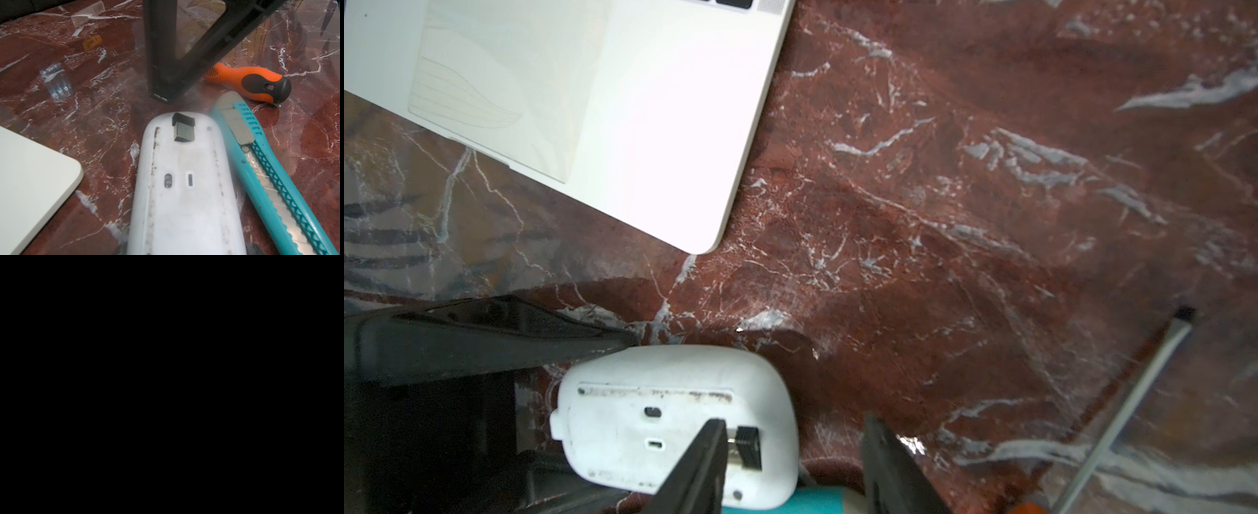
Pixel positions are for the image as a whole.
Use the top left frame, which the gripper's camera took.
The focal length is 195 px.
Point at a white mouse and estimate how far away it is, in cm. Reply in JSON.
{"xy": [186, 225], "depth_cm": 8.6}
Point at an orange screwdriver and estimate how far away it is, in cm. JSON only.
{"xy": [254, 81], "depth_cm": 17.2}
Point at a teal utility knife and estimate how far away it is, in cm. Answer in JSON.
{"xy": [284, 209], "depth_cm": 11.1}
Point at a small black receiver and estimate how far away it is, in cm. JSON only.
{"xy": [184, 128], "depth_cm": 12.2}
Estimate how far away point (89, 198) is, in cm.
12.2
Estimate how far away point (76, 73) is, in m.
0.21
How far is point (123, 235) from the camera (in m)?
0.11
